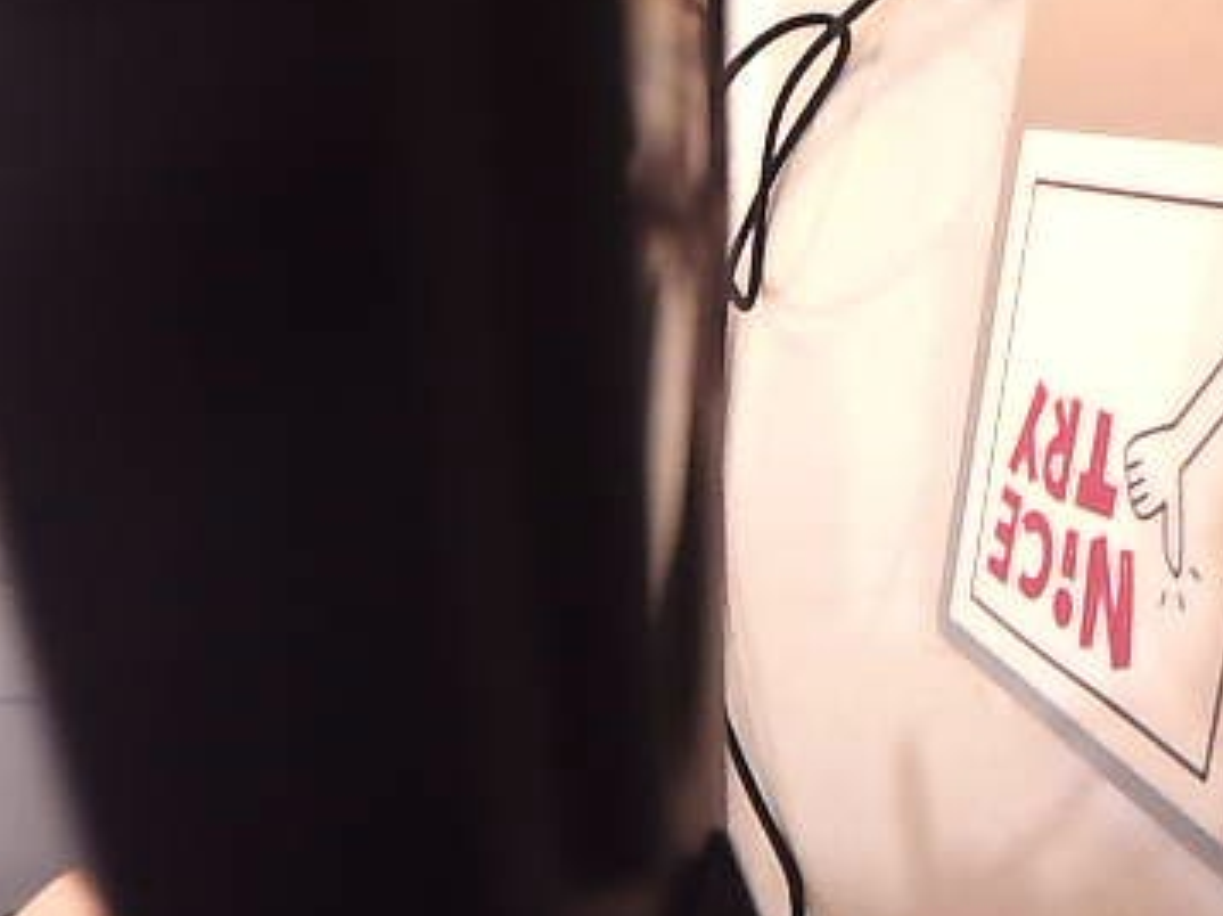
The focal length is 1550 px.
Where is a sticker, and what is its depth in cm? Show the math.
Pixel: (1166, 268)
Opposite edges: (1083, 737), (1187, 145)
Span in the image = √((1187 − 1083)² + (737 − 145)²) = 601 px
Real span ≈ 9.2 cm
Depth = focal length × real span / span in the image = 1550 × 9.2 / 601 = 23.7 cm
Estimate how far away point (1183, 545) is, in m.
0.219
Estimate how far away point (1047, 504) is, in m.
0.259
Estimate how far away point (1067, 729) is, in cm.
24.8
